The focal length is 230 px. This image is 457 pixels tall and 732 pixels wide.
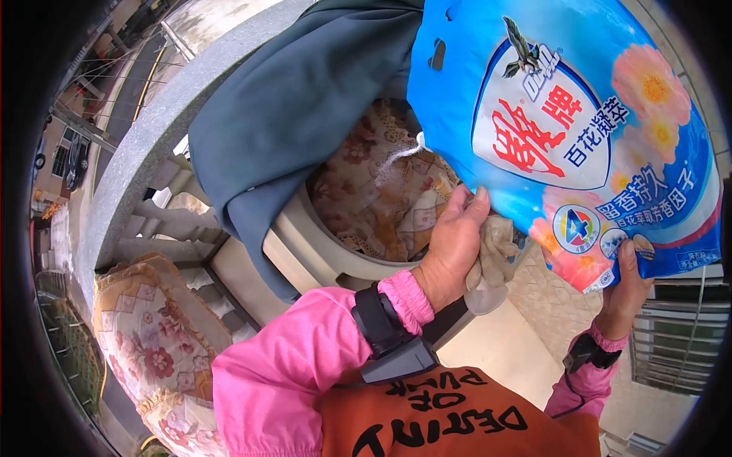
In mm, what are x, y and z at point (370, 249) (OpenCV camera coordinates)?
(-31, 45, 552)

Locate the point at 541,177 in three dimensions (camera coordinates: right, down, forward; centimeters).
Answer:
(13.9, -4.7, 16.8)

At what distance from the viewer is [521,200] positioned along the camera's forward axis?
218 mm

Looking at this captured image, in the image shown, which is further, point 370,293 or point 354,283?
point 354,283

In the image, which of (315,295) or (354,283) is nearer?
(315,295)

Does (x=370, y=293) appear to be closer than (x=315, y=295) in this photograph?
Yes

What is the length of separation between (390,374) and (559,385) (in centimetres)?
33.4

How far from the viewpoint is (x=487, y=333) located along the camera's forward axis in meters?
1.413

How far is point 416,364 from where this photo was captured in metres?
0.178

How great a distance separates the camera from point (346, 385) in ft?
0.701

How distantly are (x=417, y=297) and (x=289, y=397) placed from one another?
0.144 m

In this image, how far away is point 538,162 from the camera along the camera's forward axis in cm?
15.7

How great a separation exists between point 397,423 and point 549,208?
261 millimetres

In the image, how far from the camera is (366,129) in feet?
1.911

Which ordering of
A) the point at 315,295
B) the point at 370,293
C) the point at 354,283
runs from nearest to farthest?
the point at 370,293 → the point at 315,295 → the point at 354,283

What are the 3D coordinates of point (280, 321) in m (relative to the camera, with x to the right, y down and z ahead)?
(-0.099, 0.087, 0.199)

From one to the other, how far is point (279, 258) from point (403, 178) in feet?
1.971

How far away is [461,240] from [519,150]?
97mm

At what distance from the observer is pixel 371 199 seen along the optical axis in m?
0.734

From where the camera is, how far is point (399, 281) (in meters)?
0.210

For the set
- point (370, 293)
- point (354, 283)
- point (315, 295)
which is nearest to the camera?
point (370, 293)

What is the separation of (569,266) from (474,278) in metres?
0.108

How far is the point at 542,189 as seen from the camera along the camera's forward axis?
18.7 centimetres
